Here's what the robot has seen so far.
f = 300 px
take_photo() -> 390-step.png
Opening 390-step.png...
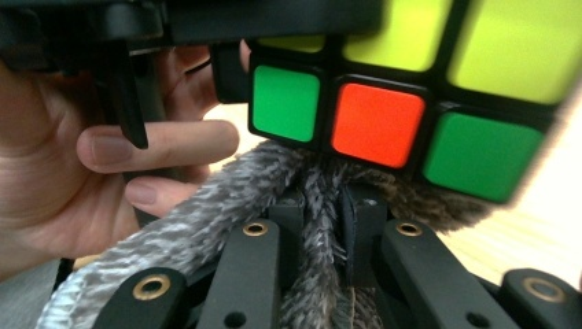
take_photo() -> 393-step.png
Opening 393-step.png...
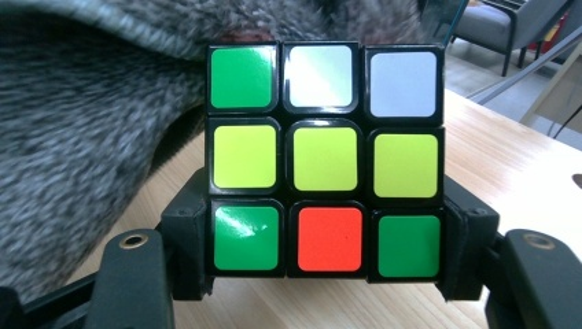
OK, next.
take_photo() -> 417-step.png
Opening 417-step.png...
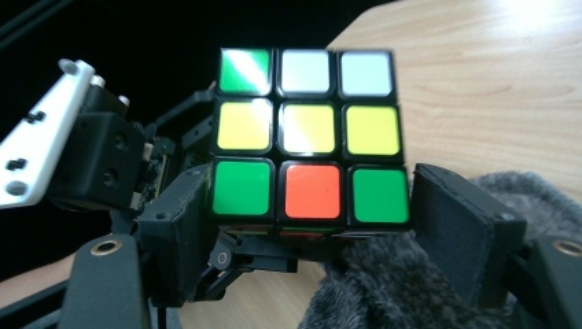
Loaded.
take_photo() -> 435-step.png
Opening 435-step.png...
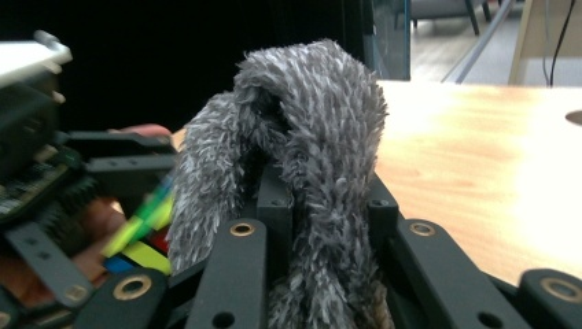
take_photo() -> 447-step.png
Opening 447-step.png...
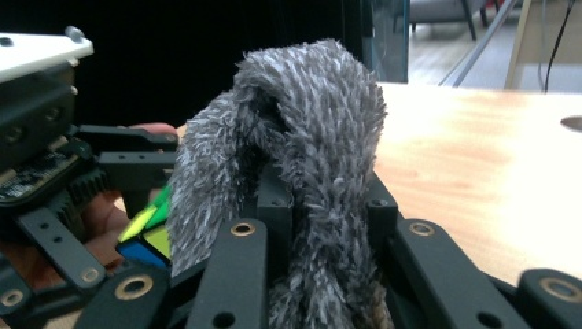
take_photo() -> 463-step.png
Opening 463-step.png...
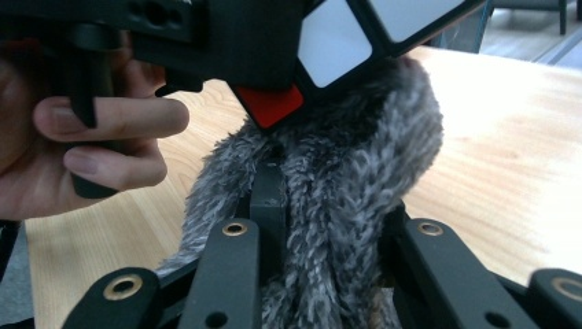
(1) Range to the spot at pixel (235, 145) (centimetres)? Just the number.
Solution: 9.1
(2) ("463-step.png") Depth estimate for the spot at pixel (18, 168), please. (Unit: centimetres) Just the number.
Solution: 13.1
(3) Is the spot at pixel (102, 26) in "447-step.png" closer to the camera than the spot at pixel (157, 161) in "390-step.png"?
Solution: no
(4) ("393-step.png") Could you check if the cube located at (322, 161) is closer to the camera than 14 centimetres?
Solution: yes
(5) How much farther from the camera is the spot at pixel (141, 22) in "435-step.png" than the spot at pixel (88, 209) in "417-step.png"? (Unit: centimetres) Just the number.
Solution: 86.9
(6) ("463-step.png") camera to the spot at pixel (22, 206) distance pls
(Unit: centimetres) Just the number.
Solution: 13.5
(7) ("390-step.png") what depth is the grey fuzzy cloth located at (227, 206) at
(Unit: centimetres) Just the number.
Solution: 7.5
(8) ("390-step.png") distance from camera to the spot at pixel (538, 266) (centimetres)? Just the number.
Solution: 16.6
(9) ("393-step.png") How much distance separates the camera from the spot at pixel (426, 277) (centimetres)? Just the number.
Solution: 7.7
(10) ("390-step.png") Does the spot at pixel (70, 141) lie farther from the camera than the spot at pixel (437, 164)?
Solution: yes
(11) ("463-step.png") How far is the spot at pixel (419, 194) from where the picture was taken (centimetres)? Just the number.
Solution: 23.3
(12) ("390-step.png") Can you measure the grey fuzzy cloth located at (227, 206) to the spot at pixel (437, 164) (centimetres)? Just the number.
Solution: 5.9
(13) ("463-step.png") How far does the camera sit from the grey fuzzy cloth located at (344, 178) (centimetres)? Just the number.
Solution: 7.6
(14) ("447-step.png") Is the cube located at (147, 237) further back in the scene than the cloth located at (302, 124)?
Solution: yes
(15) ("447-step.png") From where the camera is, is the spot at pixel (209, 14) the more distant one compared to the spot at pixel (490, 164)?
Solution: yes
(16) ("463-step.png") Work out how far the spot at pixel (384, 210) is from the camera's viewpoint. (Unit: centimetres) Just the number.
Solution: 7.5
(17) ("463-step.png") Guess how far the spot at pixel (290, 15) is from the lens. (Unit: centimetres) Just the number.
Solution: 6.0
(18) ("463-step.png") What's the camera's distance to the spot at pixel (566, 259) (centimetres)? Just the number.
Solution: 17.6
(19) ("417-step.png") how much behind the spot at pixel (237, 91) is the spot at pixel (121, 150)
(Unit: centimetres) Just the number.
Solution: 4.6
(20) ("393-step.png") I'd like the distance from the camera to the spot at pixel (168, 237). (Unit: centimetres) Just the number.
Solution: 7.2
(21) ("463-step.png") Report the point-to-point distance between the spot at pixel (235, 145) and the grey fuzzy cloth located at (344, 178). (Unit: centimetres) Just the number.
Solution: 3.5
